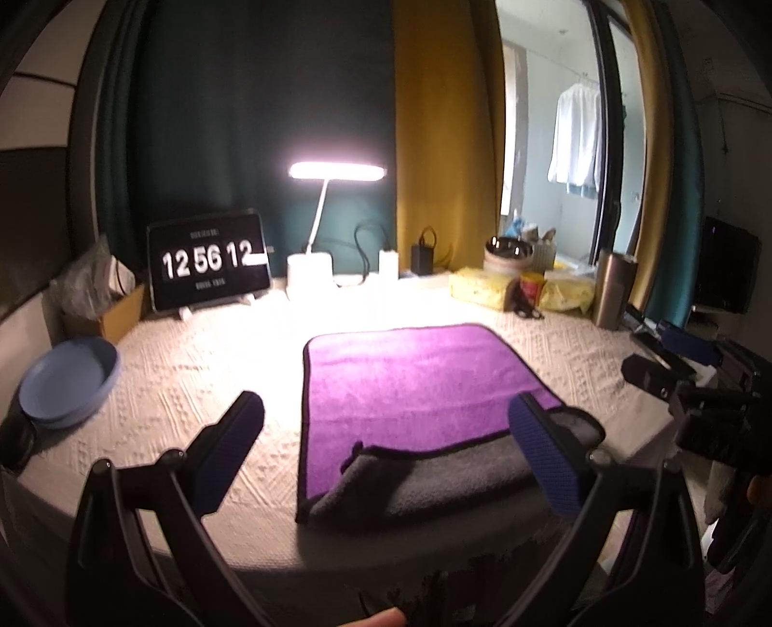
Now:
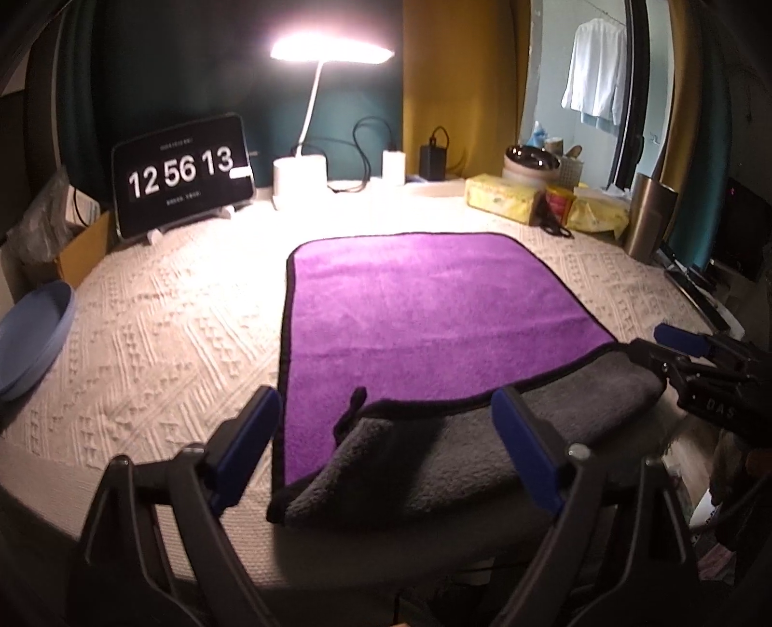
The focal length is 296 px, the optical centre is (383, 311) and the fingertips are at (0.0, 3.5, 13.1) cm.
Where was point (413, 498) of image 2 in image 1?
[391, 506]
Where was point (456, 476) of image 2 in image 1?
[419, 494]
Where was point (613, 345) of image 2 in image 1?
[560, 408]
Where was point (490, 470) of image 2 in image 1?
[443, 491]
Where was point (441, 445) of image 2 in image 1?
[412, 477]
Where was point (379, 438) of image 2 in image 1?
[370, 466]
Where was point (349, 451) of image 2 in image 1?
[350, 473]
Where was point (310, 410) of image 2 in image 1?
[324, 456]
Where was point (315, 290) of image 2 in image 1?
[326, 374]
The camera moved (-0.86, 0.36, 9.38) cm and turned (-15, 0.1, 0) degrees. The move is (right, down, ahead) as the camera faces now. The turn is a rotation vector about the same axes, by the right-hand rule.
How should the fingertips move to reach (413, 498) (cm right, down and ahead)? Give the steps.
Same point in image 1: (391, 506)
Lens distortion: too large to triangulate
Estimated depth ≈ 11.5 cm
Right of the camera ≈ 1.3 cm
Down from the camera ≈ 8.6 cm
From the fingertips = (right, down, depth) - fingertips = (1.3, 8.6, 11.5) - (0.0, 3.5, 13.1) = (1.3, 5.1, -1.6) cm
Between the fingers? no
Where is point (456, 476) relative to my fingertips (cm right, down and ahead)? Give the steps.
Same point in image 1: (419, 494)
Lens distortion: too large to triangulate
Estimated depth ≈ 12.3 cm
Right of the camera ≈ 3.5 cm
Down from the camera ≈ 8.0 cm
From the fingertips = (right, down, depth) - fingertips = (3.5, 8.0, 12.3) - (0.0, 3.5, 13.1) = (3.5, 4.5, -0.8) cm
Between the fingers? no
